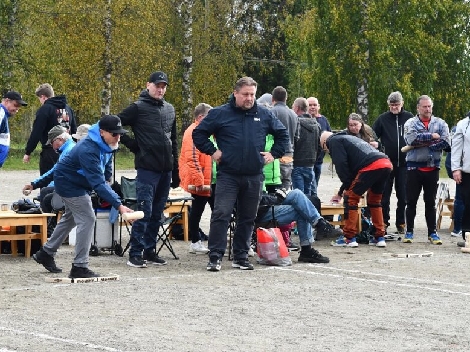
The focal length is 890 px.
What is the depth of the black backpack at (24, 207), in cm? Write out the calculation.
Edges: (11, 207), (41, 208)
Physical size ≈ 35.2 cm
Apparent size = √((41 - 11)² + (208 - 207)²) = 30 px
Depth = focal length · physical size / apparent size = 890 · 35.2 / 30 = 1044.3 cm
